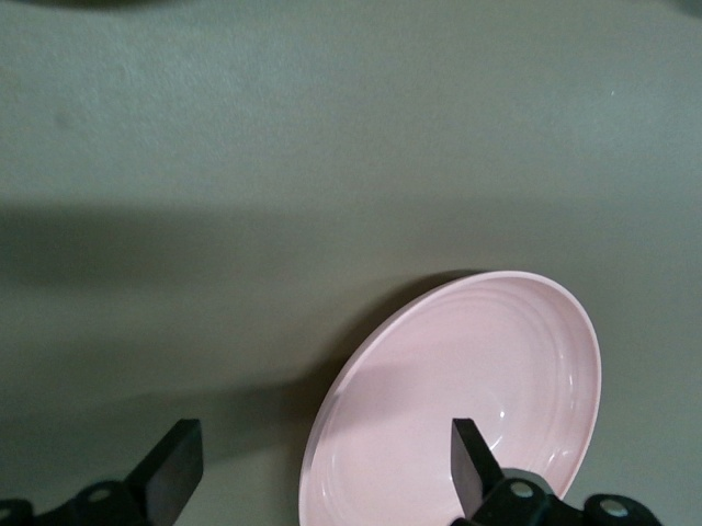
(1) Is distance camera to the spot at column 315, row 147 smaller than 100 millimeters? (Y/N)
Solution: N
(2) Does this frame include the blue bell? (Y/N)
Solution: N
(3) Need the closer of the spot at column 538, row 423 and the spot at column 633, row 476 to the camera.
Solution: the spot at column 538, row 423
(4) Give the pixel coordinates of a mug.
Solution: no mug in view
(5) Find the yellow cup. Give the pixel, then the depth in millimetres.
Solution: not visible
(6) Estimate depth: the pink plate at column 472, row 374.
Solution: 243 millimeters
